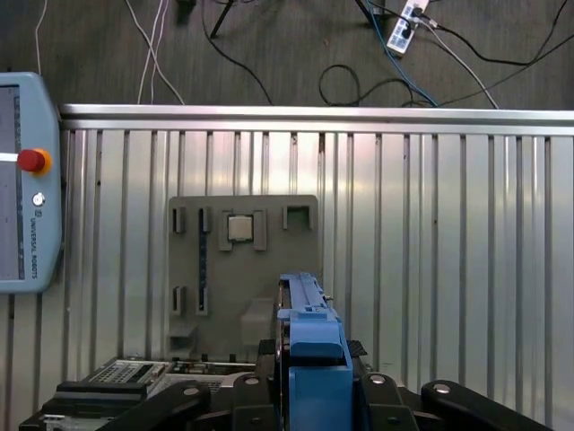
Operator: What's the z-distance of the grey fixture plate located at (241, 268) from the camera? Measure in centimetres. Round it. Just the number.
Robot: 49
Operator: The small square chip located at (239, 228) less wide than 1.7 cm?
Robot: no
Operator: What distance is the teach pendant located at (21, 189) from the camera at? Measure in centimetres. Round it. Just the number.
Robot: 47
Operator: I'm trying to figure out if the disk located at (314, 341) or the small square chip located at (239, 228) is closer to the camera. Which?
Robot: disk
